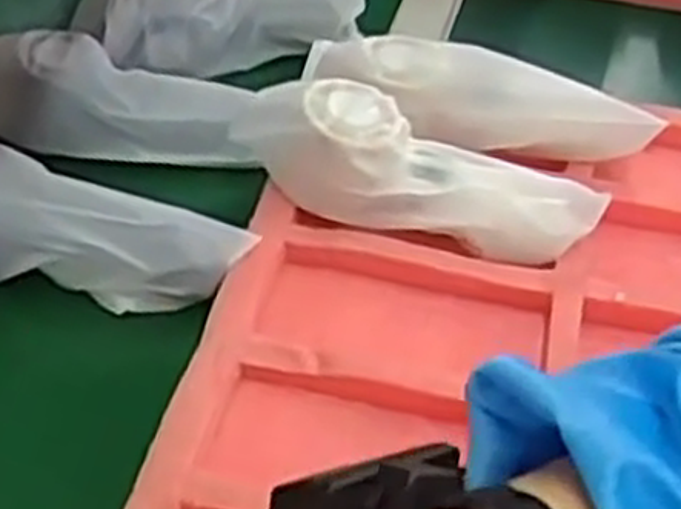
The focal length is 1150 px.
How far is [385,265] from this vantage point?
0.604 metres

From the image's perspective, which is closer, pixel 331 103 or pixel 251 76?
pixel 331 103

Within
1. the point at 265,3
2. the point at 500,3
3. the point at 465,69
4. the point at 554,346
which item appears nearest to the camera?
the point at 554,346

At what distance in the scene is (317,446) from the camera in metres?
0.527

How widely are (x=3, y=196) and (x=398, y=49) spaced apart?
0.783 feet

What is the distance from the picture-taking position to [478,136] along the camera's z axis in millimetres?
650

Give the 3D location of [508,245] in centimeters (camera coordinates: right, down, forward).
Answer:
(8.7, -0.5, 59.9)

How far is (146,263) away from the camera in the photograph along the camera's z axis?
584mm

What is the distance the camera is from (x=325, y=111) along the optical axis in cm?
59.6

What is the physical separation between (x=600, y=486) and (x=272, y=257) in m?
0.266

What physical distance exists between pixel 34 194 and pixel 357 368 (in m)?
0.189

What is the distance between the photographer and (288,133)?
0.602 meters

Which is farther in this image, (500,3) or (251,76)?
(500,3)

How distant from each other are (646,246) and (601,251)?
3.2 centimetres

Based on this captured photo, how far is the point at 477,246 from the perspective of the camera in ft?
1.985

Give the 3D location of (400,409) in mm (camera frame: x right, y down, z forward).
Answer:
(28, 71, 540)

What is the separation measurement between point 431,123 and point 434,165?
0.038 meters

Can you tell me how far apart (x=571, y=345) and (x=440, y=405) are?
0.299 ft

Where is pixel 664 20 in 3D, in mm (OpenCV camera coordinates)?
(247, -178, 859)

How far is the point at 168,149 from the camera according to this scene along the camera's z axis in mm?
686

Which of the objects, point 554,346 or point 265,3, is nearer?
point 554,346

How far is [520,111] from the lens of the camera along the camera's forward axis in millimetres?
637

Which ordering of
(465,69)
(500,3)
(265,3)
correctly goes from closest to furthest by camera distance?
(465,69)
(265,3)
(500,3)
